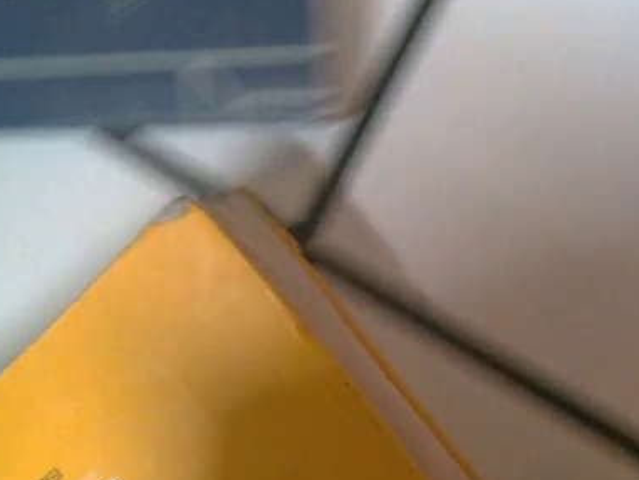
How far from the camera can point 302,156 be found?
0.10m

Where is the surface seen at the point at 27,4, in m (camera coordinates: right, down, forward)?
(-0.040, -0.032, 0.101)

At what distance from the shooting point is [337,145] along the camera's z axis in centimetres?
10.0

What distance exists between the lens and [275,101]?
3.66 inches

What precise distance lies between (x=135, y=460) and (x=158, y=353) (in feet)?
0.05

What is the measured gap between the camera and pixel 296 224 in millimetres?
102

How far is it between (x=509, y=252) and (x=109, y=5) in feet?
0.21

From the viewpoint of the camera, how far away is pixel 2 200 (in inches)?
4.60

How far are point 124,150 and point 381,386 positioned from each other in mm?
55

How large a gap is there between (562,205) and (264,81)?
0.04 meters

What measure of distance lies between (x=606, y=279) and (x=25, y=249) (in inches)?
3.63

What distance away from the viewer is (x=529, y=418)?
92mm

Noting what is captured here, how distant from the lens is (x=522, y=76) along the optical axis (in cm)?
9.1

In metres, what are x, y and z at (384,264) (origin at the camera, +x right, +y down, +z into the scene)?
(0.010, 0.004, 0.098)

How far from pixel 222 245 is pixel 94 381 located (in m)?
0.03

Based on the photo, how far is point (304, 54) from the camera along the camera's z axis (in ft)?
0.30

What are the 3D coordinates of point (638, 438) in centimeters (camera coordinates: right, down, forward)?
(4.5, 2.8, 8.8)

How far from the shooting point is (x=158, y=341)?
9.1 centimetres
